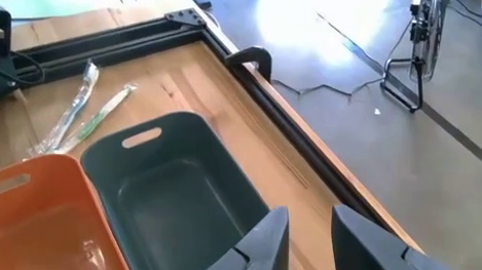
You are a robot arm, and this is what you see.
gap between jaw tips and the dark grey bin located at 184,204? A rough figure will do. 34 cm
